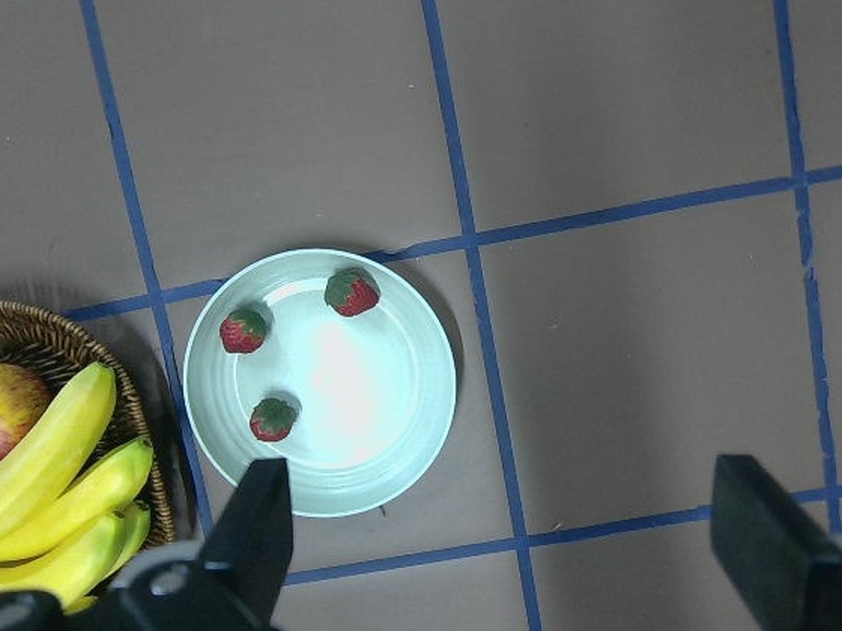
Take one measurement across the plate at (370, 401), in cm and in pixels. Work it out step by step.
Actual span ~ 19.8 cm
Edges: (196, 320), (444, 441)
Span in pixels = sqrt((444 - 196)**2 + (441 - 320)**2) = 276 px
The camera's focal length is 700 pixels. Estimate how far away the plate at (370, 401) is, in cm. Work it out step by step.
Depth = focal length * actual span / span in pixels = 700 * 19.8 / 276 = 50.2 cm
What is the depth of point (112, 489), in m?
0.476
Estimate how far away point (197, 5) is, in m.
0.493
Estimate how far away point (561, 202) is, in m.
0.506
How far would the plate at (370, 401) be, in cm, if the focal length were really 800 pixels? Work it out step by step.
Depth = focal length * actual span / span in pixels = 800 * 19.8 / 276 = 57.4 cm
